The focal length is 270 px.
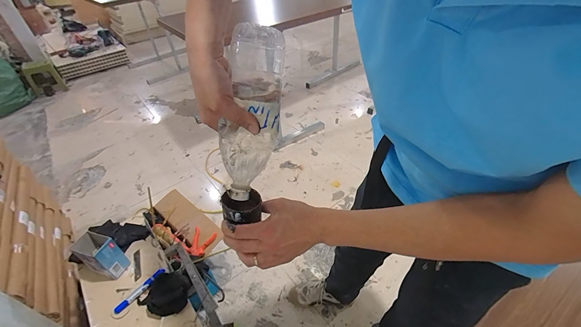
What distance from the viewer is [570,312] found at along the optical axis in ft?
3.296

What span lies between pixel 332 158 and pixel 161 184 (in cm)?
117.4

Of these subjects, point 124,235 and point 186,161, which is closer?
point 124,235

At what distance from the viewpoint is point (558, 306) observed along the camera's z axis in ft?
3.331

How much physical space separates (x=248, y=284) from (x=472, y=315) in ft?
3.192

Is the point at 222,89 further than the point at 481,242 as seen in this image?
Yes

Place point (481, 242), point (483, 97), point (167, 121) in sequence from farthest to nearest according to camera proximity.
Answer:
point (167, 121)
point (481, 242)
point (483, 97)

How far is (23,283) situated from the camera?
86.8 cm

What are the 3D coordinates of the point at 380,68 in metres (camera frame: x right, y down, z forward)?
(0.093, -0.098, 0.281)

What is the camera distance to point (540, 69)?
0.176 m

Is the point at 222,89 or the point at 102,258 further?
the point at 102,258

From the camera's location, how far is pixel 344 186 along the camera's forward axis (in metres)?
1.669

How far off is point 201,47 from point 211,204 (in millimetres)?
1382

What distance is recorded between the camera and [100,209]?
1.668 m

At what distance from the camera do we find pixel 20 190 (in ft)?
3.824

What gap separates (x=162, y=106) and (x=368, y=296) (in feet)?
8.079

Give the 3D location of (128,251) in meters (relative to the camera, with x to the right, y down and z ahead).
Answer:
(-0.486, 0.262, 0.809)

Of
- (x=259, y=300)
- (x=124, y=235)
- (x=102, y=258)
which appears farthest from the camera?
(x=259, y=300)

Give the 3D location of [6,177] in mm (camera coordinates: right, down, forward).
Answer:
(-1158, 55, 1102)

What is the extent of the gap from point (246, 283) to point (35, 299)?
0.741m

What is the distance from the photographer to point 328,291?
1085 mm

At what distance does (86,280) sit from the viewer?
744mm

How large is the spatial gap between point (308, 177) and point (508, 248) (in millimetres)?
1497
